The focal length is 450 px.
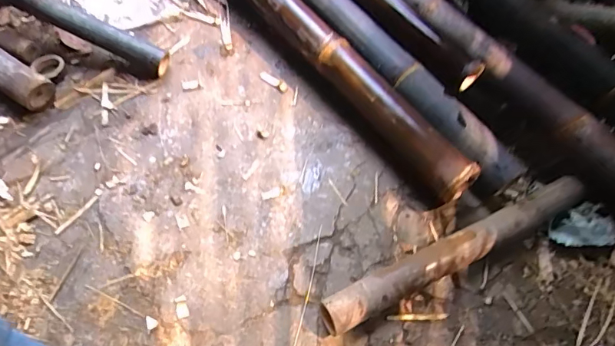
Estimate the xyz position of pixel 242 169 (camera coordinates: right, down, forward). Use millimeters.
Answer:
(-153, -9, 1058)

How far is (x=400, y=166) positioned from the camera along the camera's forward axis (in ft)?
3.44

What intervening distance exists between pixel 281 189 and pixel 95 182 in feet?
1.41

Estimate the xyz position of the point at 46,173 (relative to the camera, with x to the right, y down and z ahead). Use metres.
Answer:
(-0.606, 0.000, 1.036)

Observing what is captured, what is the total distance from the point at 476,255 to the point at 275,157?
48.8 centimetres

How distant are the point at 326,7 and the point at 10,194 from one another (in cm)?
87.9

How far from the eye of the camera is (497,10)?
3.822ft

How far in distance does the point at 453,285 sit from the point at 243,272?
0.43 m

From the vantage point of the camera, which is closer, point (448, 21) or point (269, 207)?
point (269, 207)

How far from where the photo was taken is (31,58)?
117.2 cm

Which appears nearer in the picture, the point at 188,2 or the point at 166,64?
the point at 166,64

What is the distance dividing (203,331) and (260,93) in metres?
0.60

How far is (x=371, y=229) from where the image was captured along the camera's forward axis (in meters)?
1.00

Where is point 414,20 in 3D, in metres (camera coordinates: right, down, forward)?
(0.267, -0.382, 1.141)

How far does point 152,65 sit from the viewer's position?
45.75 inches

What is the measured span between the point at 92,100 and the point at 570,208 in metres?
1.17

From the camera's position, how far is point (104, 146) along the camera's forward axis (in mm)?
1085

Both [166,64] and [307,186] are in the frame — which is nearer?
[307,186]

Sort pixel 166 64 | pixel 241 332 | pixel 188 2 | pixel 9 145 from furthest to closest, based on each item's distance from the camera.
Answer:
pixel 188 2 → pixel 166 64 → pixel 9 145 → pixel 241 332

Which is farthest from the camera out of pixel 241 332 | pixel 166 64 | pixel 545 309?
pixel 166 64

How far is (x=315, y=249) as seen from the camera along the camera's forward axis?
0.96m

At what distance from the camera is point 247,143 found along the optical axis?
109.3 centimetres

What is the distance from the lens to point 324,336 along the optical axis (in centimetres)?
87.4
